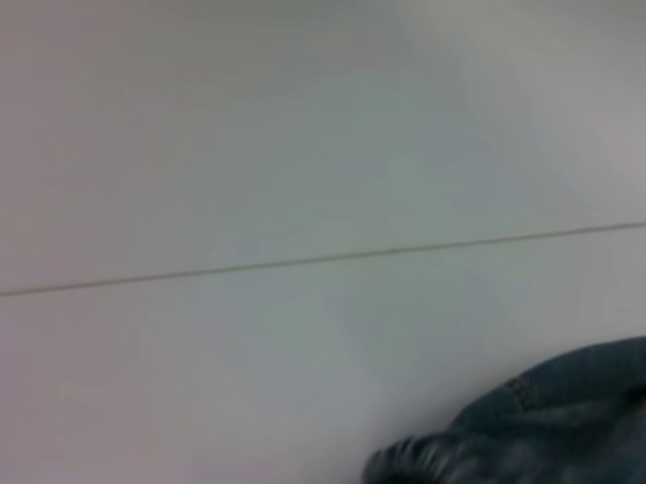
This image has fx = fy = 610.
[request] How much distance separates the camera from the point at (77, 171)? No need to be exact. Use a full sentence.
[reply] From the viewpoint of this photo, the point at (77, 171) is 41 centimetres away.
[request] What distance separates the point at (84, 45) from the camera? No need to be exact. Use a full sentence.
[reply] Seen from the camera, the point at (84, 45) lies at a depth of 56 centimetres.
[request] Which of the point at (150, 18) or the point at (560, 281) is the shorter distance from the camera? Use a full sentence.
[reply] Of the two, the point at (150, 18) and the point at (560, 281), the one nearest the camera is the point at (560, 281).
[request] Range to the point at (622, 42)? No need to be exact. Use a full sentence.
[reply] Seen from the camera, the point at (622, 42) lies at a depth of 72 centimetres.
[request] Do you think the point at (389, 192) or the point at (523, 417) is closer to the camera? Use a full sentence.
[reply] For the point at (389, 192) versus the point at (523, 417), closer to the camera is the point at (523, 417).
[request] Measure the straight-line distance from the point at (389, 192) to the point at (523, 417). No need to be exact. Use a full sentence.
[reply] In the real scene, the point at (389, 192) and the point at (523, 417) are separated by 19 centimetres, point to point.
